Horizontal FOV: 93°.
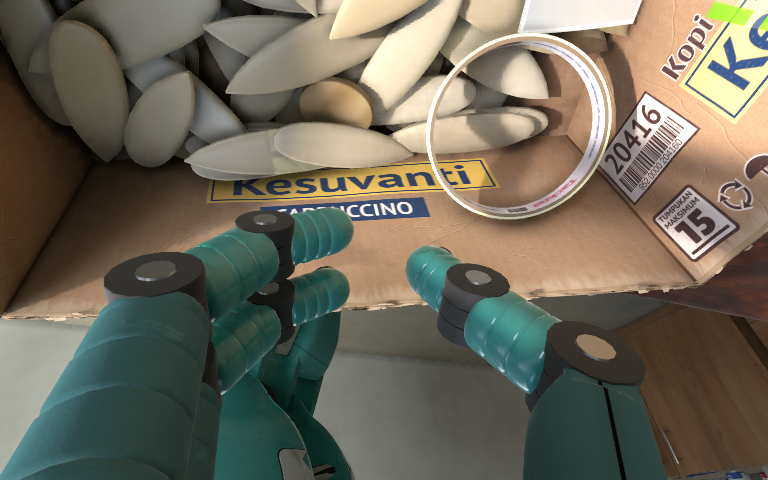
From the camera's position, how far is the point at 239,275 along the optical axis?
8.5 centimetres

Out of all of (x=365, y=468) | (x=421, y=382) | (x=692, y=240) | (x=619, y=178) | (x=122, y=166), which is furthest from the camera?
(x=421, y=382)

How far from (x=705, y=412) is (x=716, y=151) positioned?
7.756ft

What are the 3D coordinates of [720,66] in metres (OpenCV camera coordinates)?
(0.126, -0.065, 0.136)

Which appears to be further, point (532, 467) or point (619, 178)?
point (619, 178)

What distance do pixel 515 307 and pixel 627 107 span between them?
0.145 meters

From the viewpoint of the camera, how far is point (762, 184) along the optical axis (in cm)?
13.5

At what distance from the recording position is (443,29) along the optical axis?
15.4cm

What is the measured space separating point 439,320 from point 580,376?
0.142 ft

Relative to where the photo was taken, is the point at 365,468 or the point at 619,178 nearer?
the point at 619,178

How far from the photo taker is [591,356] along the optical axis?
7.7 cm

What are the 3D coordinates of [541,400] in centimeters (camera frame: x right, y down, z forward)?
(3.1, 3.2, 7.2)

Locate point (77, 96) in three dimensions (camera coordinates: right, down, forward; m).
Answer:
(-0.140, -0.065, 0.166)

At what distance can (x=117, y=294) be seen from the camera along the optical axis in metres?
0.065

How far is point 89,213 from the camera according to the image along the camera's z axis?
19.4cm

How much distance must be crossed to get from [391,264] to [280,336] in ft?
0.255

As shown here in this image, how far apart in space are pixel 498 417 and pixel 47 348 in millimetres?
2699

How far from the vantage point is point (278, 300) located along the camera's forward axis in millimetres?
107

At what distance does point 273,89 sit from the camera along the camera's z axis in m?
0.167

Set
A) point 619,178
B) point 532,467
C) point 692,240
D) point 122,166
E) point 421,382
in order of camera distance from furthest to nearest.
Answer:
point 421,382
point 122,166
point 619,178
point 692,240
point 532,467

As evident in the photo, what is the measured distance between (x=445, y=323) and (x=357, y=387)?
2.391 m

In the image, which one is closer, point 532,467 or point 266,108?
point 532,467

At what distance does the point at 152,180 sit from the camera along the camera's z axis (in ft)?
0.681
